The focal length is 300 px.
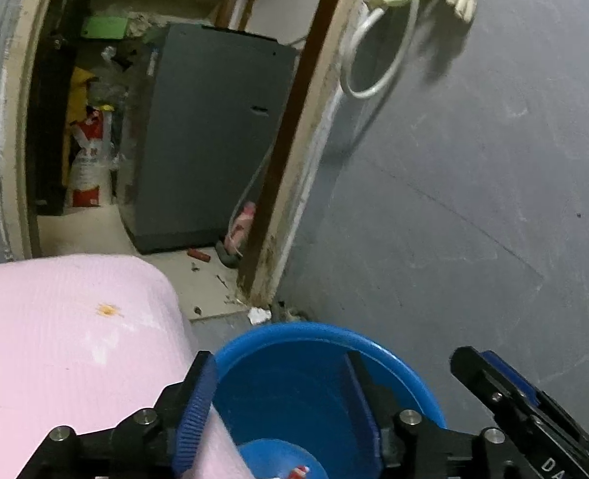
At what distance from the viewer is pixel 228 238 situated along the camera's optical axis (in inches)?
46.78

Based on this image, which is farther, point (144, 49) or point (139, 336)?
point (144, 49)

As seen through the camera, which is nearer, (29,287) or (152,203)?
(29,287)

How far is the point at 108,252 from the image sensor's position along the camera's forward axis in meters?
1.018

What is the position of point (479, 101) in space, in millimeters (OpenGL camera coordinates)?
(399, 313, -516)

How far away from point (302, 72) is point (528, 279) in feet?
2.442

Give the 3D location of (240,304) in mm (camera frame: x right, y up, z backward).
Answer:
(-182, -219, -992)

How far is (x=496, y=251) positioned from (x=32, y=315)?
69.0 centimetres

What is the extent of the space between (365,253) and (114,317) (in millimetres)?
702

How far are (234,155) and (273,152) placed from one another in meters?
0.263

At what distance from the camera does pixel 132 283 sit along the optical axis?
0.201 meters

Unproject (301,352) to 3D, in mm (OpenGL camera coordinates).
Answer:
(9, -136, -346)

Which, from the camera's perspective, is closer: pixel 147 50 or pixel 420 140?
pixel 420 140

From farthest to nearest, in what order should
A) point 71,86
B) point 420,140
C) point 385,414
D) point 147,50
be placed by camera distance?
point 71,86, point 147,50, point 420,140, point 385,414

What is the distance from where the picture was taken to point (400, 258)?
2.317 feet

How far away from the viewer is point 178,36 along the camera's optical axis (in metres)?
0.723

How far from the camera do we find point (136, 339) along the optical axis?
155 millimetres

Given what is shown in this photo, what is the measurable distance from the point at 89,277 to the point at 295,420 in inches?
14.87

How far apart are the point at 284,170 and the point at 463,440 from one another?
0.815 meters

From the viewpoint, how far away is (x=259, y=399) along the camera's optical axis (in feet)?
1.226

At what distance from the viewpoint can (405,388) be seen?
311mm

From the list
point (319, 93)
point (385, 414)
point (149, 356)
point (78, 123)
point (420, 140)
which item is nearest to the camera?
point (385, 414)

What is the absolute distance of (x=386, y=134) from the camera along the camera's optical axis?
727 mm
